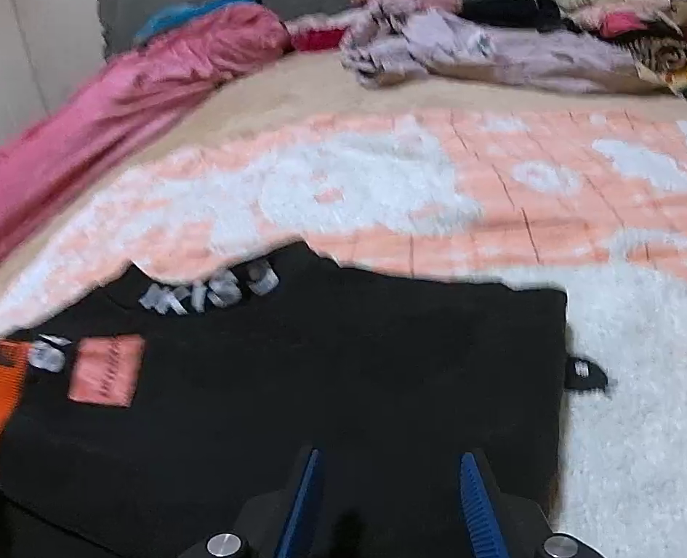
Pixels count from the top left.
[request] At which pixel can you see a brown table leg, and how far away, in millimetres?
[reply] I can't tell, because I don't see any brown table leg.
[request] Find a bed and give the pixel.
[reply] [250, 112]
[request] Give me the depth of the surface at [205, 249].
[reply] 353 millimetres
